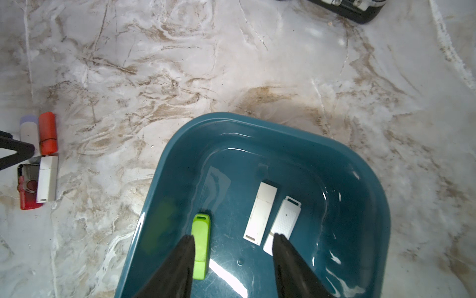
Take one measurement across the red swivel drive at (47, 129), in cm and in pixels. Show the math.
True span ≈ 5.7 cm
Endpoints: (46, 112), (49, 154)
Span in pixels = √((49 − 46)² + (154 − 112)²) = 42 px
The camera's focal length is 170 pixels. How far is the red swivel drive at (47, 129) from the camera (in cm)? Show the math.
Distance from the camera = focal length × true span / span in pixels = 170 × 5.7 / 42 = 23.1 cm
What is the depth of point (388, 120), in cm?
17.2
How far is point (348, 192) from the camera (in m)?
0.133
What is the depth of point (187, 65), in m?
0.216
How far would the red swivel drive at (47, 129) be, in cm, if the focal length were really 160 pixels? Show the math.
Distance from the camera = focal length × true span / span in pixels = 160 × 5.7 / 42 = 21.7 cm
